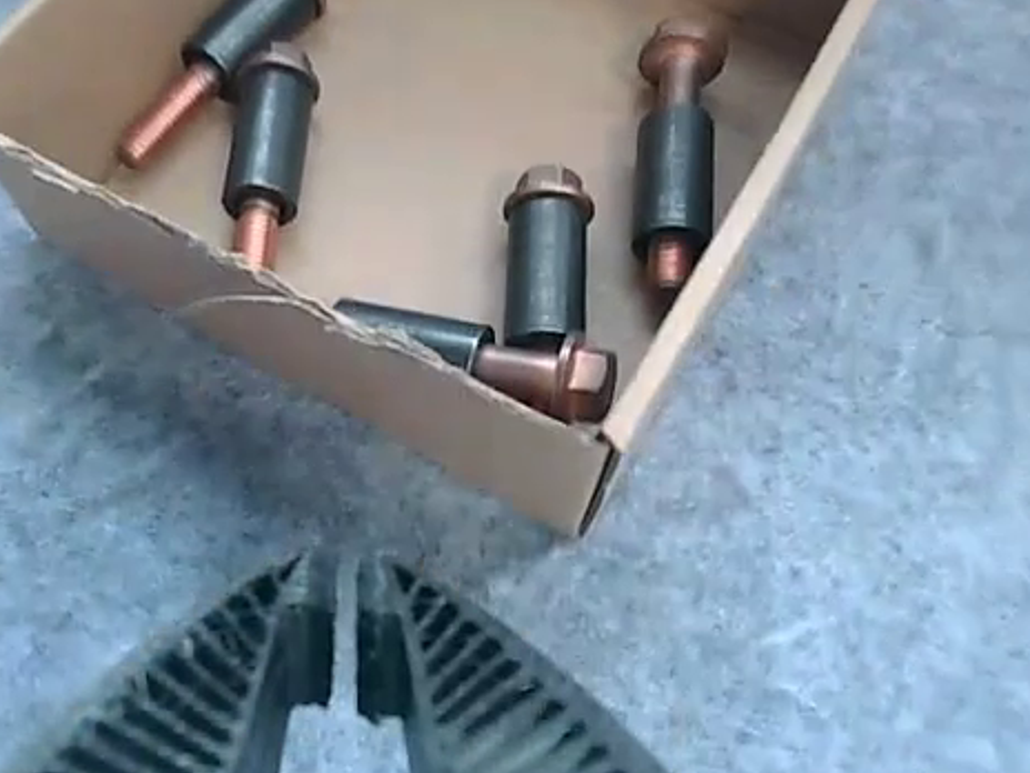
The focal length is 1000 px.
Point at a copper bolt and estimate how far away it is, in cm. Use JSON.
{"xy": [198, 83], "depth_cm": 25.2}
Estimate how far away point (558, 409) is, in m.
0.206
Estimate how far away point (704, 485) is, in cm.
21.2
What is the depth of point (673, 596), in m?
0.202
